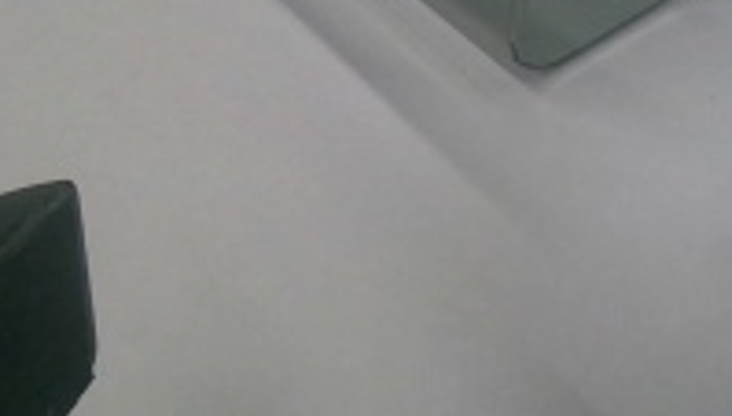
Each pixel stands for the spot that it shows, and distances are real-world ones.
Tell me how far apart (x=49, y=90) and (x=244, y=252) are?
68 millimetres

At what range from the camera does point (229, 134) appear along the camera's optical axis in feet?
0.565

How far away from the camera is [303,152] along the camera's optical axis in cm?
16.8

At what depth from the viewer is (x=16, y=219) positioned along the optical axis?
78 mm

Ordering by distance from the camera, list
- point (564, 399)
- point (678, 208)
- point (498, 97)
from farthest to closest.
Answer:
point (498, 97) > point (678, 208) > point (564, 399)

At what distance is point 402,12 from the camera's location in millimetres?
193

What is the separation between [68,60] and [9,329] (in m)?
0.132

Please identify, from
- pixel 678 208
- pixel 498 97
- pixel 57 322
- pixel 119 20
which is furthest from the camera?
pixel 119 20

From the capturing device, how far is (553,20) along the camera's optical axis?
16.3cm

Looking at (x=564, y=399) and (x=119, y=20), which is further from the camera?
(x=119, y=20)

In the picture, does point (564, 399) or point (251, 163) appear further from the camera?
point (251, 163)

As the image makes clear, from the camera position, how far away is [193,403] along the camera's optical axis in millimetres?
136

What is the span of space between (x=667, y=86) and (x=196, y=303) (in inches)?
4.29

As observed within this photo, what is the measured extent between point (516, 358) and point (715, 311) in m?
0.036

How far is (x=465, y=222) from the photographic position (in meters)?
0.154

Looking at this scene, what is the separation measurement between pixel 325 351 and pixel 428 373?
0.018 meters

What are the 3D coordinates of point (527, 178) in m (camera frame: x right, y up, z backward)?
(0.033, 0.006, -0.159)

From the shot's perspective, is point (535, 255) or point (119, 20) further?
point (119, 20)

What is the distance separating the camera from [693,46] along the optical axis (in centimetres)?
17.9

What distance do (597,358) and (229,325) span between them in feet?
0.210

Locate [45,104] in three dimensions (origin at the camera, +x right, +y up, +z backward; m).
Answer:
(-0.072, 0.023, -0.182)

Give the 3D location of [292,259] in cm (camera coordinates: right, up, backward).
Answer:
(-1.4, -0.9, -15.2)

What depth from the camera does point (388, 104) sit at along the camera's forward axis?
0.572ft
